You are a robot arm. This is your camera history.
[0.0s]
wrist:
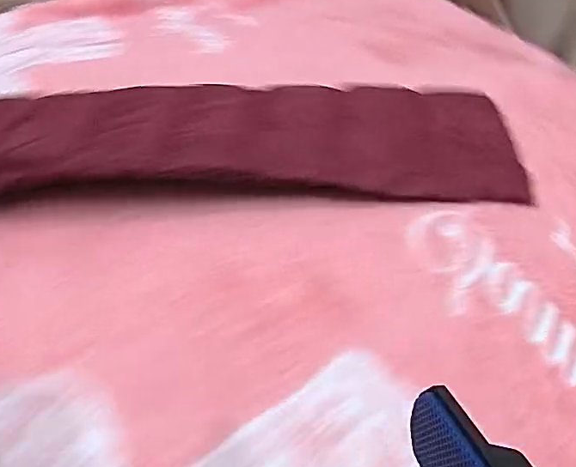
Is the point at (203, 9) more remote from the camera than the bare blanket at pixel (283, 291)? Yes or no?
Yes
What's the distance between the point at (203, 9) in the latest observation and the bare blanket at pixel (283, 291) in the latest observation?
19.6 in
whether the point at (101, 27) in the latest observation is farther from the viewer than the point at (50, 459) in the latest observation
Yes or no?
Yes
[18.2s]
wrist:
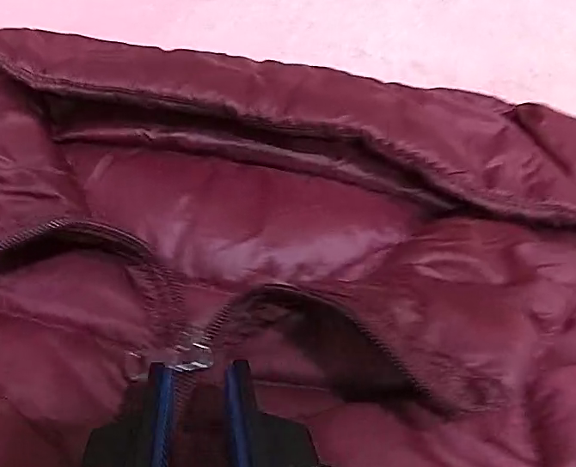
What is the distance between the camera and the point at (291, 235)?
6.5 in
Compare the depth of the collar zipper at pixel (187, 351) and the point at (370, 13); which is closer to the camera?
The collar zipper at pixel (187, 351)
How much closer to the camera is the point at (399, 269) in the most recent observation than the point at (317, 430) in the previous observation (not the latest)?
1.5 in
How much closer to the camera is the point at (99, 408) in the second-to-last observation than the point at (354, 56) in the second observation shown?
1.4 in
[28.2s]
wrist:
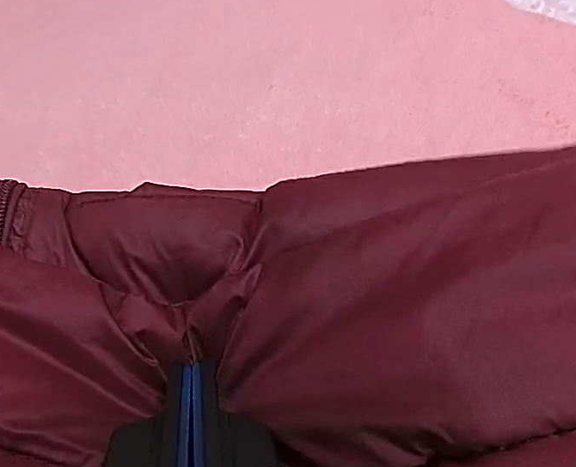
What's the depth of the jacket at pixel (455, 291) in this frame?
4.2 in
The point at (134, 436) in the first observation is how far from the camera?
7.2 in
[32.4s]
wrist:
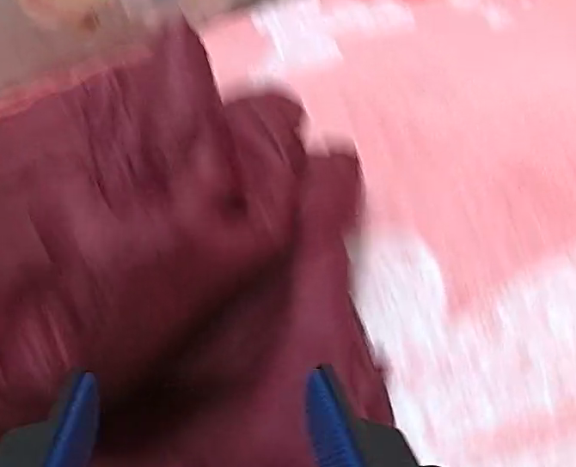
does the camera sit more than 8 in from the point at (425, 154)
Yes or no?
Yes
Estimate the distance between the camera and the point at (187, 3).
30.2 in
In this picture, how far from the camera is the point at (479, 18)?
22.0 in
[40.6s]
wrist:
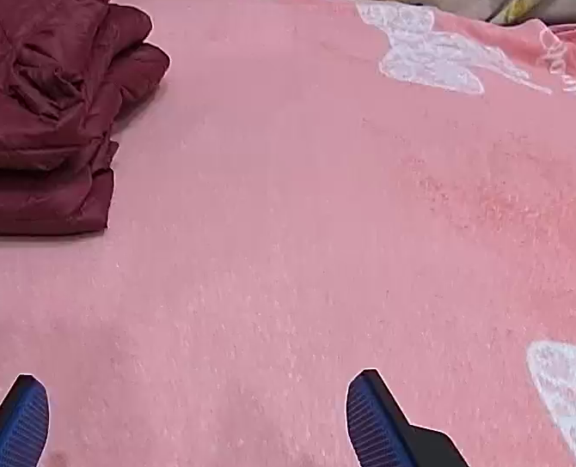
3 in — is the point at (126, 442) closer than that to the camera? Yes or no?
No
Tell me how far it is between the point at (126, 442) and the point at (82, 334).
2.0 in
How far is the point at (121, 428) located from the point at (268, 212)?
5.6 in
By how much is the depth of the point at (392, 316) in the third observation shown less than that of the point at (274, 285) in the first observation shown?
5.3 in
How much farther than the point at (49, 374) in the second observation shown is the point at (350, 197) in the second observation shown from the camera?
2.0 in
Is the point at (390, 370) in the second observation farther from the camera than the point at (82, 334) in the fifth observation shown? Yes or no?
No
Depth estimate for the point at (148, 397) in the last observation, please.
6.7 in
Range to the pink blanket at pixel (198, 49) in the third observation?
10.4 in
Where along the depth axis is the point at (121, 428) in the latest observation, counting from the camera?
6.2 in
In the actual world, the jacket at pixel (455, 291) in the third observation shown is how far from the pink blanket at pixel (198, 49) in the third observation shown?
8.1 in
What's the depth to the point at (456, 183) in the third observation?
5.3 in
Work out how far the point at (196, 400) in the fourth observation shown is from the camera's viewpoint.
7.9 in
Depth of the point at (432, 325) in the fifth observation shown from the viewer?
8.5 in
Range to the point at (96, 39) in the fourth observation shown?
30.2 in
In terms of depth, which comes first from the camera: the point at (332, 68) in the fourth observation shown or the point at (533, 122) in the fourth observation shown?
The point at (533, 122) in the fourth observation shown
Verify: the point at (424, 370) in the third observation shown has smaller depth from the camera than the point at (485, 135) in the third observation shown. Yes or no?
Yes
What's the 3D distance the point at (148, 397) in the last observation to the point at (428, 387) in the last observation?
4.0 in
